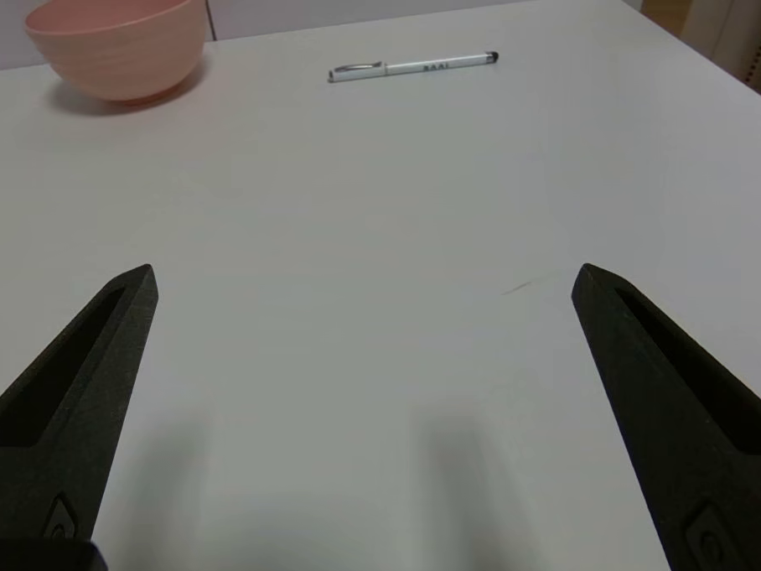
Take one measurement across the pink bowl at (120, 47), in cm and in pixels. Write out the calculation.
Actual span ≈ 12.9 cm
Edges: (39, 50), (202, 50)
Apparent span = 202 − 39 = 163 px
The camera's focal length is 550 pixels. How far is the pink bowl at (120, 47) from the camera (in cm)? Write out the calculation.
Distance from the camera = focal length × actual span / apparent span = 550 × 12.9 / 163 = 43.5 cm
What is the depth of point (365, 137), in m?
0.392
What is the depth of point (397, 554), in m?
0.181
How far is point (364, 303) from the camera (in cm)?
26.9
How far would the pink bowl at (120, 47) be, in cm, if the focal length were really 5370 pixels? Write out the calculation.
Distance from the camera = focal length × actual span / apparent span = 5370 × 12.9 / 163 = 425.0 cm
